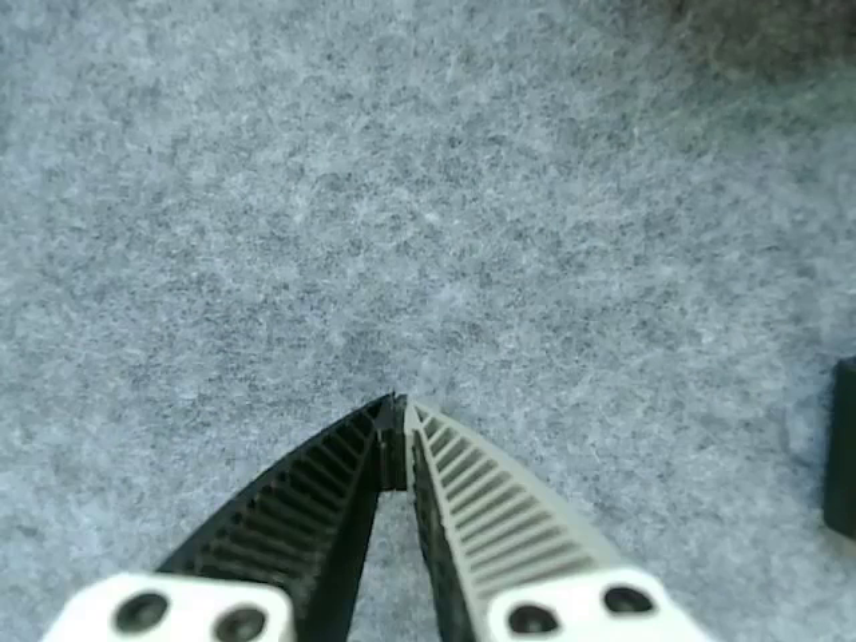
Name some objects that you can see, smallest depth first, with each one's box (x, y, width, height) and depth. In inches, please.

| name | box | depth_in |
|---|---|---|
| black plastic object | [159, 395, 248, 247] | 3.6 |
| black plastic object | [824, 357, 32, 182] | 4.6 |

